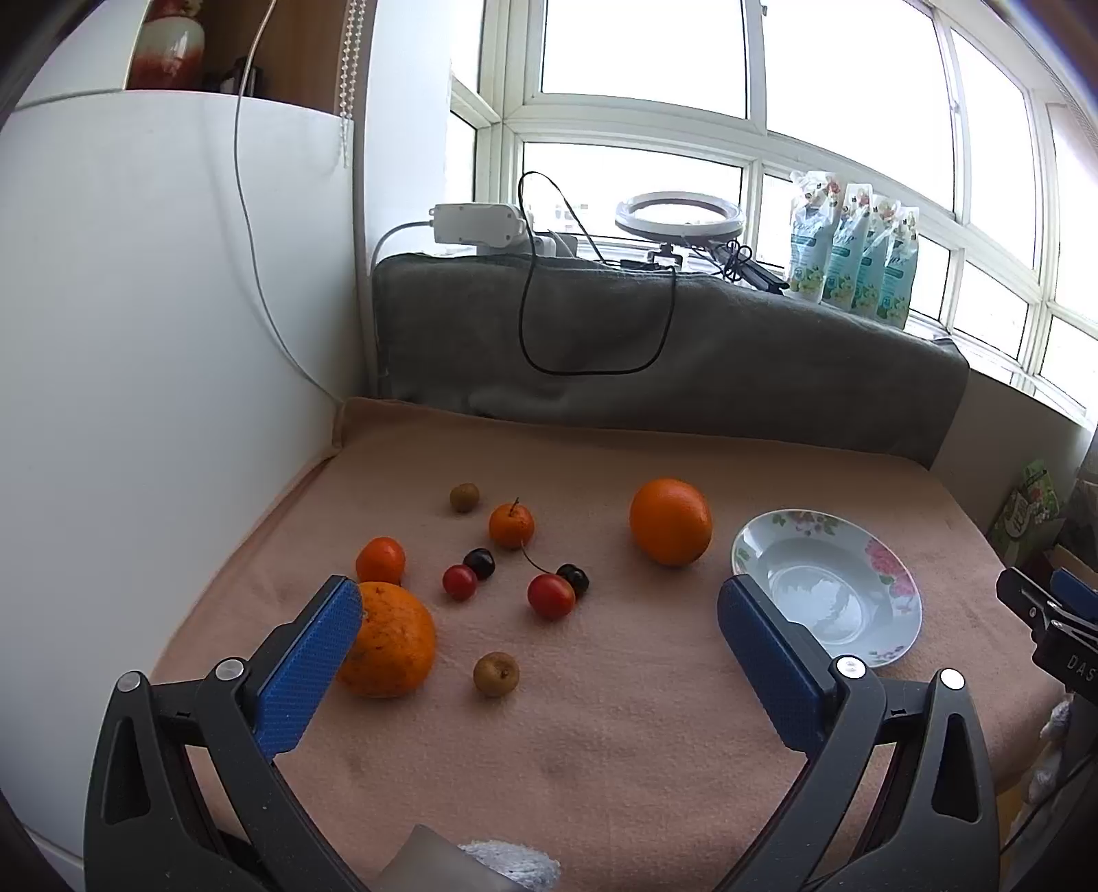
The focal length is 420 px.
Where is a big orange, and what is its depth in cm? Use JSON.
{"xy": [669, 512], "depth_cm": 30.7}
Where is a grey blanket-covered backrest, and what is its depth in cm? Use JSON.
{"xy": [749, 364], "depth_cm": 41.8}
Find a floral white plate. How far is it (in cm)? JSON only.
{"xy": [832, 577], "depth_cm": 29.3}
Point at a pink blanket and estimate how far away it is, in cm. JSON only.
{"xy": [635, 757], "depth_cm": 18.6}
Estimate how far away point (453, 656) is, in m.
0.246
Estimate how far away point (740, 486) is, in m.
0.418
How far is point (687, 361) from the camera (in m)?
0.425
